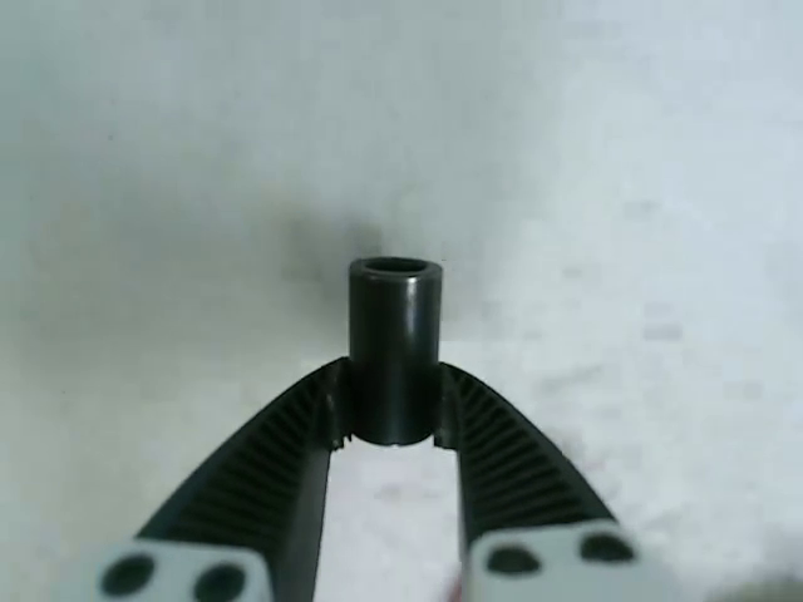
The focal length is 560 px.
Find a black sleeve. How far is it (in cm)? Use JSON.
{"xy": [395, 329], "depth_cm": 11.0}
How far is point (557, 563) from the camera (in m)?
0.072
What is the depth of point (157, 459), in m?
0.144
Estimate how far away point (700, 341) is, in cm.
12.7
